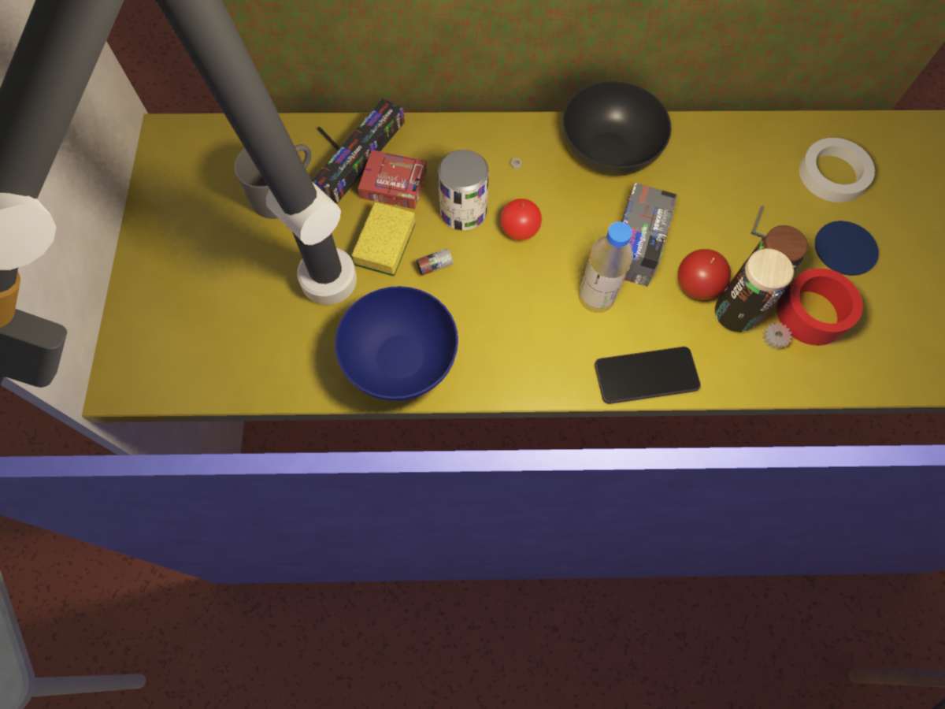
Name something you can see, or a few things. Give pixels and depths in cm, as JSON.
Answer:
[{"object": "hex key", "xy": [757, 222], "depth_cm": 113.4}]

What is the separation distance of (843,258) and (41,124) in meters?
1.062

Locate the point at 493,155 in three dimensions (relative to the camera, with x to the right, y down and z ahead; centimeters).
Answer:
(3.4, -32.7, 118.6)

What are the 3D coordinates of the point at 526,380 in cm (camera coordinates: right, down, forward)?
(7.7, 3.8, 103.1)

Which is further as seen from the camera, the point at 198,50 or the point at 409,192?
the point at 409,192

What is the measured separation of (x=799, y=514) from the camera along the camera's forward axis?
3.061 feet

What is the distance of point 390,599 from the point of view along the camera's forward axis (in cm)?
159.7

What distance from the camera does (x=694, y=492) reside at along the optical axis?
80.3 centimetres

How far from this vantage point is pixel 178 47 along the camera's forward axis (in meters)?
2.224

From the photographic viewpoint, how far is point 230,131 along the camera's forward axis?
119.9 centimetres

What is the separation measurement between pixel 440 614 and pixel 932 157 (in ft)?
4.217

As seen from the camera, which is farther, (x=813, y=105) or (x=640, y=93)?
(x=813, y=105)

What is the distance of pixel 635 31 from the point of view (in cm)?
151.0

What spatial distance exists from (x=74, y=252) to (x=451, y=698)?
1.132 m

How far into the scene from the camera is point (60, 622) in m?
1.571

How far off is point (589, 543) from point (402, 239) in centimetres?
55.9

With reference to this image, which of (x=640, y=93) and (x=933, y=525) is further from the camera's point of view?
(x=640, y=93)

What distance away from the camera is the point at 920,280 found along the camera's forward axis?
1103 mm
